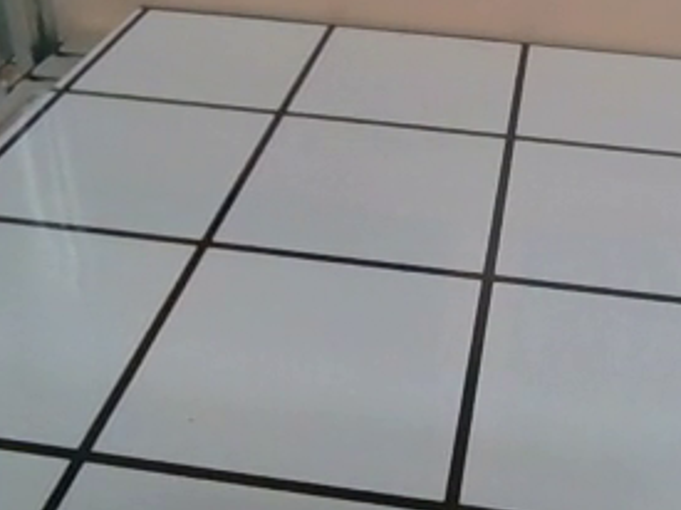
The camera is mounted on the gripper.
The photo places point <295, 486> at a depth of 259 mm.
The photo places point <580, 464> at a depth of 262 mm.
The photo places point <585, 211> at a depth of 363 mm.
